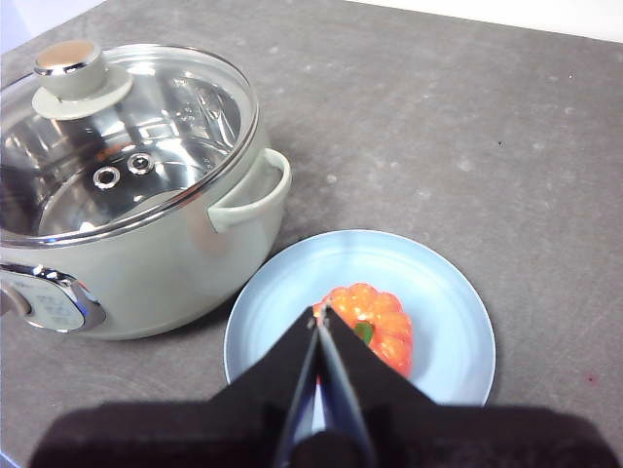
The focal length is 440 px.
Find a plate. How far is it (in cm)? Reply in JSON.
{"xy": [448, 312], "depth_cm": 35.7}
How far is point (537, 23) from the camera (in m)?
0.658
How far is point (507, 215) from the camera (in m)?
0.426
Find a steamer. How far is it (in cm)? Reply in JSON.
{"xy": [147, 253], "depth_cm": 28.2}
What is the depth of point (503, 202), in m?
0.438
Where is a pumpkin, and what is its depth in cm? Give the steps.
Pixel: (382, 323)
Edges: (333, 289), (412, 345)
Size in pixels = √((412 − 333)² + (345 − 289)²) = 97 px
Real size ≈ 6.7 cm
Distance from the camera = focal length × real size / size in pixels = 440 × 6.7 / 97 = 30.4 cm
